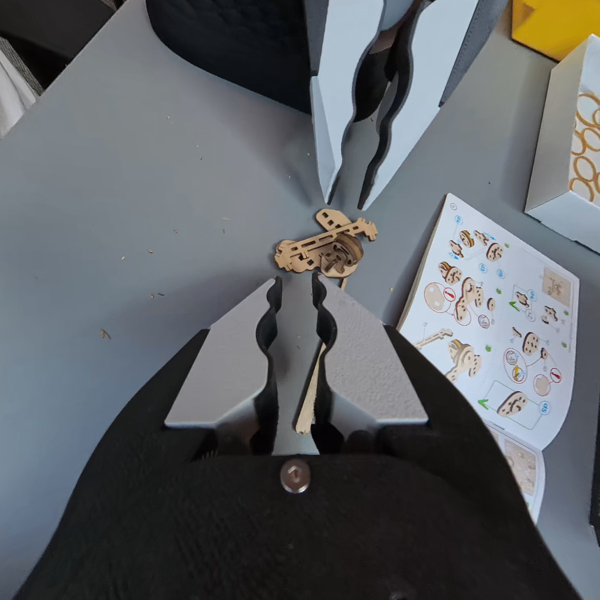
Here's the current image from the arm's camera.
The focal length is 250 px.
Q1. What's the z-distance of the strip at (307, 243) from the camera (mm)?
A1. 175 mm.

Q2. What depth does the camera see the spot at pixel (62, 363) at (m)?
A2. 0.136 m.

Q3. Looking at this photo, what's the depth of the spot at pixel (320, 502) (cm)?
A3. 4.7 cm.

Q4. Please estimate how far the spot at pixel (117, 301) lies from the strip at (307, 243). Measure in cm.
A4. 12.2 cm.

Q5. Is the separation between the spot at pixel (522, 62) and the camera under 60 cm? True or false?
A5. True.

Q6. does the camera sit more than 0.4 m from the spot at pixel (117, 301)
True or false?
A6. False.

